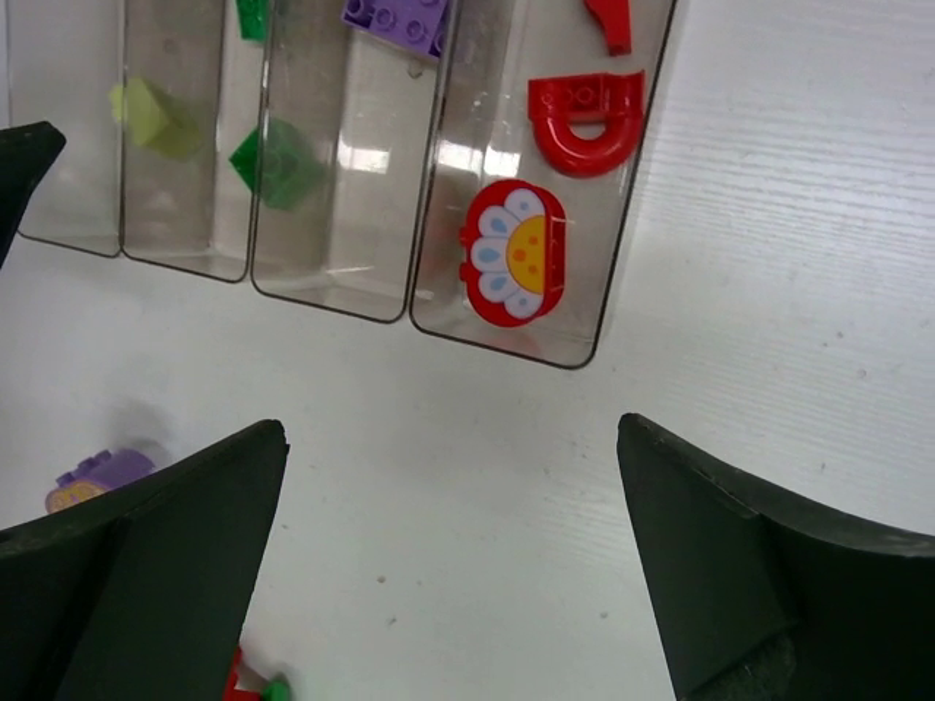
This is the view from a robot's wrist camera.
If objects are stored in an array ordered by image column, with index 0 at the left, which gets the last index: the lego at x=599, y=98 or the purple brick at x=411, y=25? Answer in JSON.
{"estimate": "the lego"}
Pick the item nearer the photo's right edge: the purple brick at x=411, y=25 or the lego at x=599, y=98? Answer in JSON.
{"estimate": "the lego"}
